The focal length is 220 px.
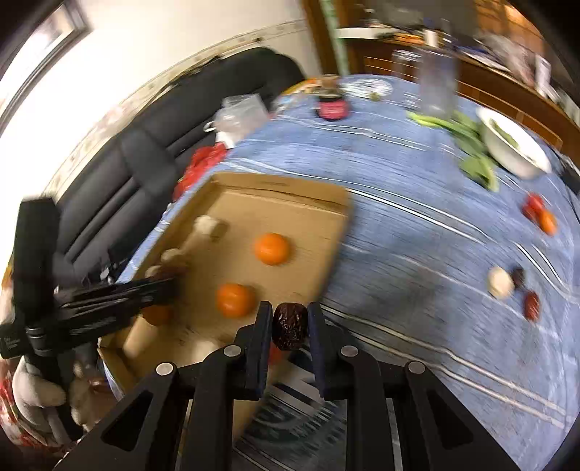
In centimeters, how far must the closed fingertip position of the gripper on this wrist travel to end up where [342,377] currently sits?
6.4

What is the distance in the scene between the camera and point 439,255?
0.602ft

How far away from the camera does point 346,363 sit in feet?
0.236

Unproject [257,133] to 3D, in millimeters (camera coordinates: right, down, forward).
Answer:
(-56, -225, 386)

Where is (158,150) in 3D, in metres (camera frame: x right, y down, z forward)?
(-0.588, -0.457, 0.825)

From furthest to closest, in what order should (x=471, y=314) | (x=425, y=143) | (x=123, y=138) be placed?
(x=123, y=138)
(x=425, y=143)
(x=471, y=314)

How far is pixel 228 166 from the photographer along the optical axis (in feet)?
1.118

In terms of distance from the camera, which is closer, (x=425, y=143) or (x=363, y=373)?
(x=363, y=373)

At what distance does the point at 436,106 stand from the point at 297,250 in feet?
1.177

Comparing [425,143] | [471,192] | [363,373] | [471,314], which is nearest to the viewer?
[363,373]

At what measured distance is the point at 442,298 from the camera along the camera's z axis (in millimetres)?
164

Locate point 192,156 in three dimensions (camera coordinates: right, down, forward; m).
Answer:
(-0.440, -0.435, 0.906)

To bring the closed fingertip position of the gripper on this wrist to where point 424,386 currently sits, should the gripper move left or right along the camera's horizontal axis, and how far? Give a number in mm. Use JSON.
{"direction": "right", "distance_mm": 45}

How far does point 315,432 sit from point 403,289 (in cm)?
14.8

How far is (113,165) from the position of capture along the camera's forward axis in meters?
0.740

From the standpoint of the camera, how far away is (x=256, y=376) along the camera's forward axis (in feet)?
0.222

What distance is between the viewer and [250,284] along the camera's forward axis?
22.4 centimetres

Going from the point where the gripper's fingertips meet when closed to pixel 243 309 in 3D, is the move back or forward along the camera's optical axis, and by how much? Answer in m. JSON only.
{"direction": "forward", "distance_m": 0.061}

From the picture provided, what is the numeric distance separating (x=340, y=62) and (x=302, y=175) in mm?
1345

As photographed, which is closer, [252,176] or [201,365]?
[201,365]

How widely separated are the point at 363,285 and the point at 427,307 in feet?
0.215

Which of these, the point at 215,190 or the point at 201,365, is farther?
the point at 215,190

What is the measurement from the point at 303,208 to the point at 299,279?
0.090 meters

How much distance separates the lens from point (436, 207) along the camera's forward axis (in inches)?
8.27

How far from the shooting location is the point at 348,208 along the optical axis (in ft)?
0.669

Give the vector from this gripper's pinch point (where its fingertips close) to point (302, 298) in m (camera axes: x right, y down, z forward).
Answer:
(0.014, 0.009, 0.074)

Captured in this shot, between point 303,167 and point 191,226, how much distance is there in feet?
0.585
